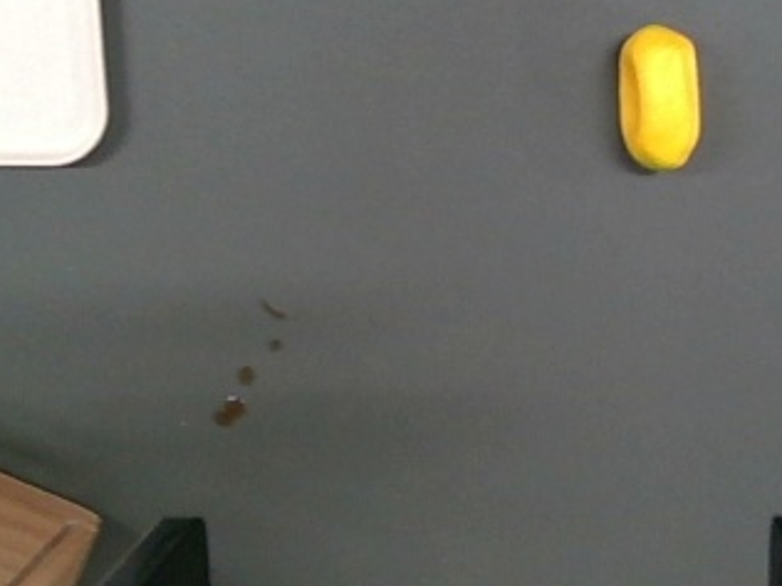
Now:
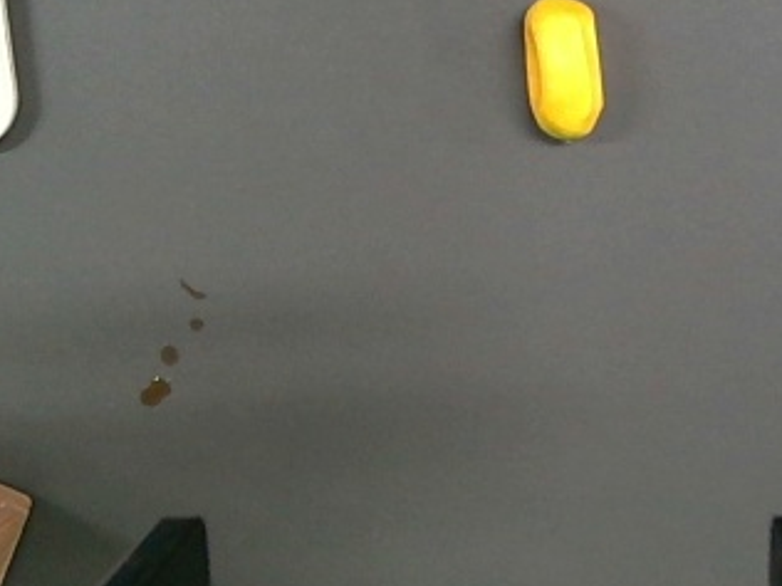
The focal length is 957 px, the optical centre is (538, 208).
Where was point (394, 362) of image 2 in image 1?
[473, 388]
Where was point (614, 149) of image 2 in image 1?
[705, 181]
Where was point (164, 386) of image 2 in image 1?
[239, 407]
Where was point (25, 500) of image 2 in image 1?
[95, 518]
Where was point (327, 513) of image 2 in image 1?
[398, 539]
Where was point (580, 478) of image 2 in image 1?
[654, 510]
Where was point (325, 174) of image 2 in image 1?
[413, 198]
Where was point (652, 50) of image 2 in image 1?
[745, 83]
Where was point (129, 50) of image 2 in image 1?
[223, 68]
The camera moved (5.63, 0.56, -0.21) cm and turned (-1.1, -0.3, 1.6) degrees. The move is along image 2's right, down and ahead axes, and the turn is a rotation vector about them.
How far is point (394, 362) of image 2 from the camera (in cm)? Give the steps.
In image 1: (473, 388)
Lens distortion: small
Corrected for the turn = (473, 388) rotated by (1.1, 0.3, -1.6) degrees = (483, 371)
Parallax in x = 483 − 394 = 89 px
Pixels from centre = 483 − 538 = -55 px
Depth = (focal length × move right − pixels from centre × move ahead) ÷ parallax = (957 × 5.63 − (-55) × (-0.21)) ÷ 89 = (5387.91 − 11.55) ÷ 89 = 5376.36 ÷ 89 = 60.4 cm
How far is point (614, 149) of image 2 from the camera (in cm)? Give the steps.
In image 1: (705, 181)
Lens distortion: small
Corrected for the turn = (705, 181) rotated by (1.1, 0.3, -1.6) degrees = (709, 158)
Parallax in x = 709 − 614 = 95 px
Pixels from centre = 709 − 538 = 171 px
Depth = (focal length × move right − pixels from centre × move ahead) ÷ parallax = (957 × 5.63 − 171 × (-0.21)) ÷ 95 = (5387.91 − (-35.91)) ÷ 95 = 5423.82 ÷ 95 = 57.1 cm
